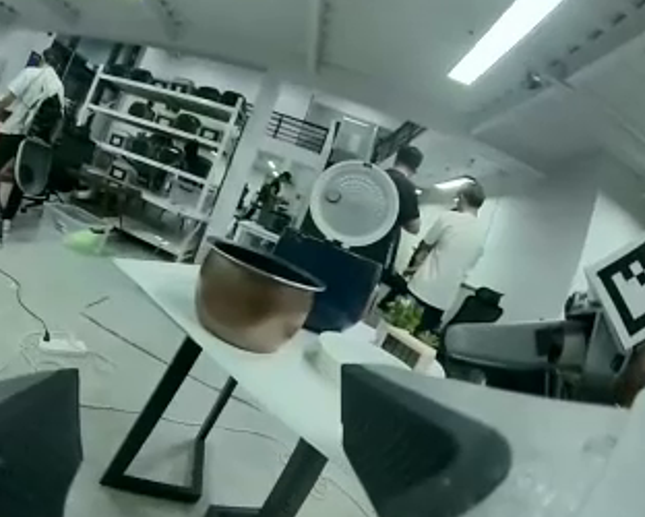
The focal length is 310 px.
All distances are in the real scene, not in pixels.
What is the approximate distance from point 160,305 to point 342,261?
0.405 metres

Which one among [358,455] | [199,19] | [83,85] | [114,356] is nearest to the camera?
[358,455]

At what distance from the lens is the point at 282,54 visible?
10.983 ft

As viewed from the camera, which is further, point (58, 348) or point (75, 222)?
point (75, 222)

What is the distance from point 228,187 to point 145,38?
2476 millimetres

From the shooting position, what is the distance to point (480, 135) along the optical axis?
3677 mm

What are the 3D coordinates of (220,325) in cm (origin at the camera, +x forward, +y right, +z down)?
(48.6, -15.9, 11.2)

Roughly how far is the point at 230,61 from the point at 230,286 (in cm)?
395.6

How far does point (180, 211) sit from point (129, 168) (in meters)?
1.035

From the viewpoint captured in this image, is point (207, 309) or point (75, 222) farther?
point (75, 222)

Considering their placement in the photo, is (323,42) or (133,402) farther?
(323,42)

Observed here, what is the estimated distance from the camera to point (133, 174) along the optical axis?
313.2 centimetres

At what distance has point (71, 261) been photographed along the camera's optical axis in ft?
6.189

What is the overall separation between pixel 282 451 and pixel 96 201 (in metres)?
3.190

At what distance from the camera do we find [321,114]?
5.181 metres

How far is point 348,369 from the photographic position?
0.314 ft

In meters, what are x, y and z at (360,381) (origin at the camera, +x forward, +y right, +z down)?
(0.089, 0.012, 0.034)

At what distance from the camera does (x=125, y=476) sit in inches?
29.37

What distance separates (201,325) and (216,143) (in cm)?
301.9

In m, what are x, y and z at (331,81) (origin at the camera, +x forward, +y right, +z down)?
(3.473, 0.213, -2.082)

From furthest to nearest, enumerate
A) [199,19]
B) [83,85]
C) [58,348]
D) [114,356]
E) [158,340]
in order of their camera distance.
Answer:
[83,85]
[199,19]
[158,340]
[114,356]
[58,348]

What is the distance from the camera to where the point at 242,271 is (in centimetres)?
46.7

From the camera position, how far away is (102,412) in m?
0.972
